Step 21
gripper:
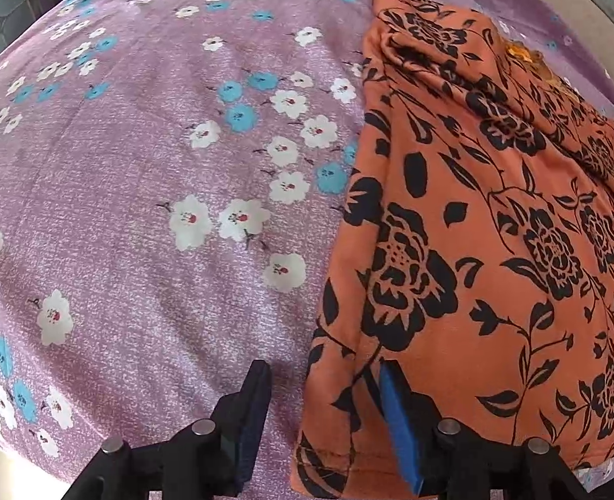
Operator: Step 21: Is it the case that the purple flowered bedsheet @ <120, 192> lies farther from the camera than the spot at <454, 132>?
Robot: no
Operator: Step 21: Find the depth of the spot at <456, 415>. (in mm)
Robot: around 92 millimetres
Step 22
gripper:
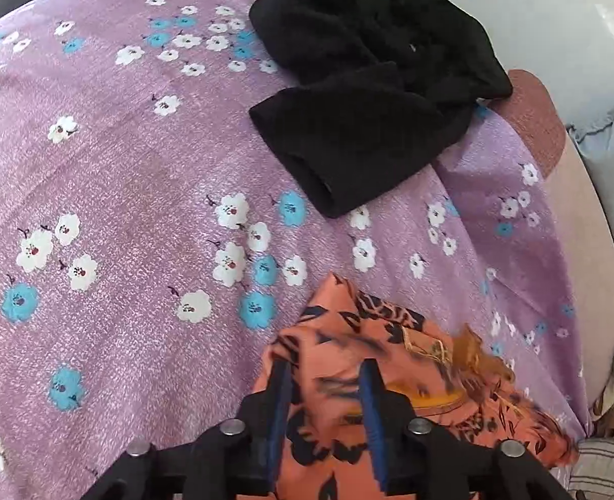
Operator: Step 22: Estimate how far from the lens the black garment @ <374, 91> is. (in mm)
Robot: around 231 millimetres
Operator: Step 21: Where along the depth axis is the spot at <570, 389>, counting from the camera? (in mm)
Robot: around 103 millimetres
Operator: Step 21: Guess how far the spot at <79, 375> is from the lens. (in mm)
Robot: around 76 millimetres
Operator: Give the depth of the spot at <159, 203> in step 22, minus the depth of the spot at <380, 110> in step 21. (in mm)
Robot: 37 millimetres
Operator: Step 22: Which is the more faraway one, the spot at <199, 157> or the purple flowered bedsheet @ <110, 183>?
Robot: the spot at <199, 157>
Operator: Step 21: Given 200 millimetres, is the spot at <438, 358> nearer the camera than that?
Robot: yes
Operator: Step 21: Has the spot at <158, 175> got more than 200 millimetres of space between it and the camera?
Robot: no
